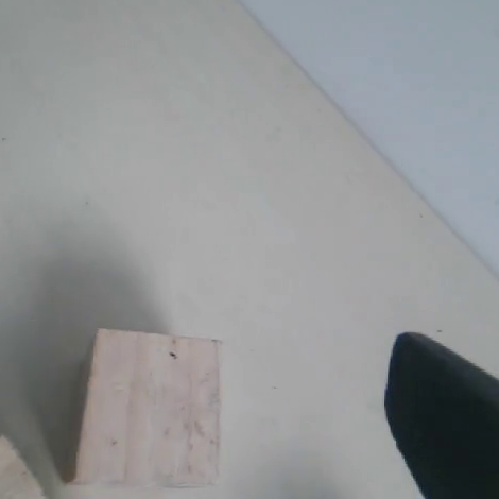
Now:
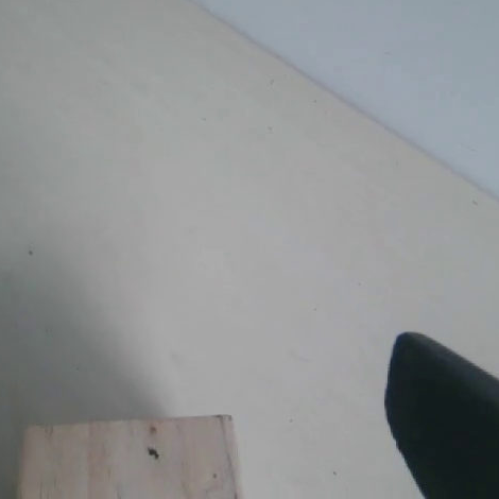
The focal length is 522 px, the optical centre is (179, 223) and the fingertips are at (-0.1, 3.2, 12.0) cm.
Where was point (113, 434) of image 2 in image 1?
[150, 341]
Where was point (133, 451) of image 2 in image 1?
[161, 352]
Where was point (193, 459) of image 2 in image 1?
[196, 362]
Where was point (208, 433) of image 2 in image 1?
[206, 349]
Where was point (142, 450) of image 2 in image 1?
[167, 352]
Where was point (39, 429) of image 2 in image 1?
[106, 331]
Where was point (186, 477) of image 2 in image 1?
[190, 372]
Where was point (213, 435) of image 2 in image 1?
[209, 351]
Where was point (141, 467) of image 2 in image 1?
[165, 363]
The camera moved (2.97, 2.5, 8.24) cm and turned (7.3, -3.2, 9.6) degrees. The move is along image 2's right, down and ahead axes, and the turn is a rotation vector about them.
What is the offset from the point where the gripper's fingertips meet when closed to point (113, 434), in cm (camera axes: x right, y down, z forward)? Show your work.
Match in image 1: (150, 341)
Lens distortion: small
Corrected for the turn = (150, 341) rotated by (-7.3, 3.2, -9.6) degrees = (205, 414)
Shift in x = 205 - 113 = 92 px
Pixels from centre = 205 - 179 = 26 px
Depth = (focal length × move right - pixels from centre × move ahead) / shift = (522 × 2.97 - 26 × 8.24) / 92 = (1550.34 - 214.24) / 92 = 1336.1 / 92 = 14.5 cm
Right of the camera = (x - centre x) × depth / focal length = (113 - 179) × 14.5 / 522 = -1.8 cm
Down from the camera = (y - centre y) × depth / focal length = (434 - 223) × 14.5 / 522 = 5.9 cm
From the fingertips = (right, down, depth) - fingertips = (-1.8, 5.9, 14.5) - (-0.1, 3.2, 12.0) = (-1.7, 2.7, 2.5) cm
Between the fingers? no
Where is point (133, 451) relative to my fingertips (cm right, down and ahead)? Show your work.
Match in image 1: (161, 352)
Lens distortion: small
Corrected for the turn = (161, 352) rotated by (-7.3, 3.2, -9.6) degrees = (218, 424)
Shift in x = 218 - 133 = 85 px
Pixels from centre = 218 - 179 = 39 px
Depth = (focal length × move right - pixels from centre × move ahead) / shift = (522 × 2.97 - 39 × 8.24) / 85 = (1550.34 - 321.36) / 85 = 1228.98 / 85 = 14.5 cm
Right of the camera = (x - centre x) × depth / focal length = (133 - 179) × 14.5 / 522 = -1.3 cm
Down from the camera = (y - centre y) × depth / focal length = (451 - 223) × 14.5 / 522 = 6.3 cm
From the fingertips = (right, down, depth) - fingertips = (-1.3, 6.3, 14.5) - (-0.1, 3.2, 12.0) = (-1.2, 3.1, 2.5) cm
Between the fingers? no
